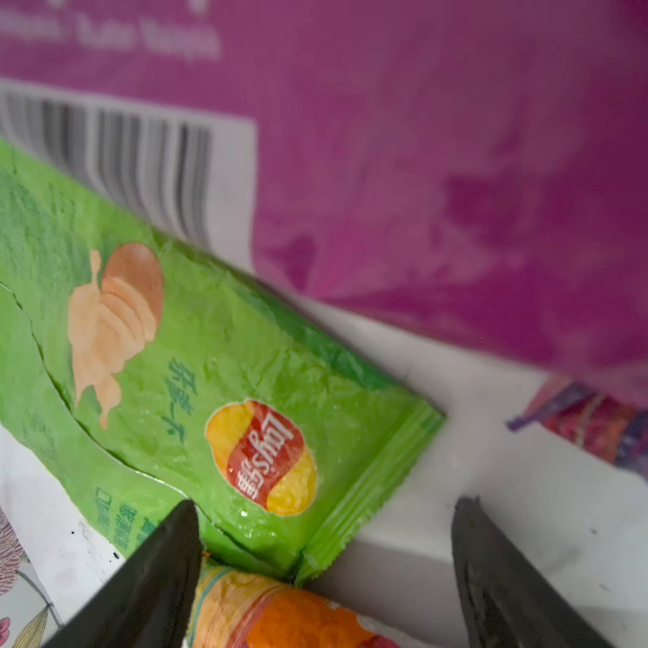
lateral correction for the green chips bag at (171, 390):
left
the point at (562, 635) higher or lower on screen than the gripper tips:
lower
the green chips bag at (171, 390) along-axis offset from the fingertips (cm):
2.9
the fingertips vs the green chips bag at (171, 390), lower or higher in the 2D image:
lower
